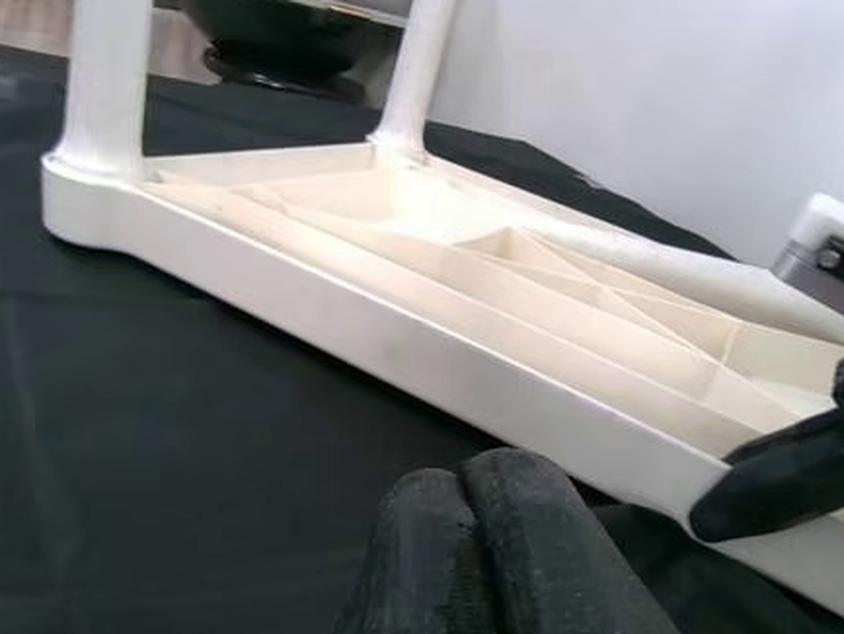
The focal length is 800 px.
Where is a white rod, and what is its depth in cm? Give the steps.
Pixel: (112, 22)
Edges: (72, 57), (146, 63)
Apparent span = √((146 − 72)² + (63 − 57)²) = 74 px
True span ≈ 3.1 cm
Depth = focal length × true span ÷ apparent span = 800 × 3.1 ÷ 74 = 33.5 cm
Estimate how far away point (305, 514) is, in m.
0.260
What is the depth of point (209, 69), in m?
1.063
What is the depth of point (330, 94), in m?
1.098
